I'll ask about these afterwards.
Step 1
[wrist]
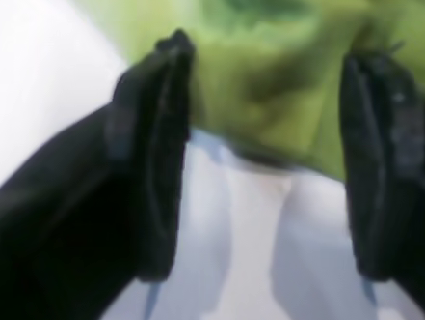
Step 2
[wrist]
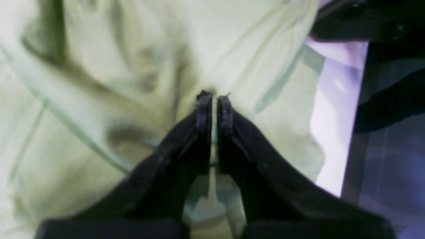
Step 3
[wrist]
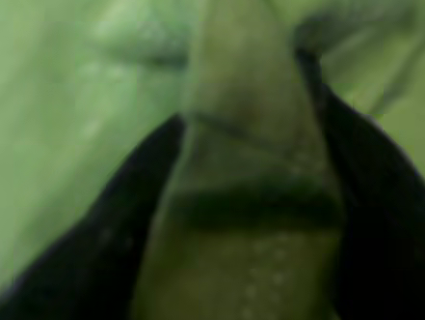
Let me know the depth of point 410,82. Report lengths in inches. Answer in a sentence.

Looking through the camera, point 410,82 is about 9.0 in away.

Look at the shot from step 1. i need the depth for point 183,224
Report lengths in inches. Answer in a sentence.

As far as I can tell, point 183,224 is 5.0 in from the camera.

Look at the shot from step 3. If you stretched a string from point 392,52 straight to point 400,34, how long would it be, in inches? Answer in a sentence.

The actual distance between point 392,52 and point 400,34 is close to 0.4 in.

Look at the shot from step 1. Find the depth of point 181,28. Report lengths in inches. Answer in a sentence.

From where the picture was taken, point 181,28 is about 4.6 in away.

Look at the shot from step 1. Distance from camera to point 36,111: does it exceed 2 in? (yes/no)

Yes.

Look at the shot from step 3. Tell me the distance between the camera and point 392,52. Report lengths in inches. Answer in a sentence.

The estimated depth of point 392,52 from the camera is 8.9 in.

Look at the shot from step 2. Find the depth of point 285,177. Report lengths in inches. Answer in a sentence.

Looking through the camera, point 285,177 is about 2.4 in away.

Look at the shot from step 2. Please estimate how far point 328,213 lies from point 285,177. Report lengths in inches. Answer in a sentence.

The distance of point 328,213 from point 285,177 is about 0.6 in.

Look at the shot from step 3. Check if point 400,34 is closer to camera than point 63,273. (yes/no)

No.

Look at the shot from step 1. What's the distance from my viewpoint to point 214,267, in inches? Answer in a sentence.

Seen from the camera, point 214,267 lies at a depth of 5.0 in.

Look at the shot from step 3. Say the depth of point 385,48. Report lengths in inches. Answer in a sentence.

The distance from the camera to point 385,48 is 8.9 in.

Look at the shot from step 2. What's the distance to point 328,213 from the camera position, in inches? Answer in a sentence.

The distance from the camera to point 328,213 comes out to 1.9 in.

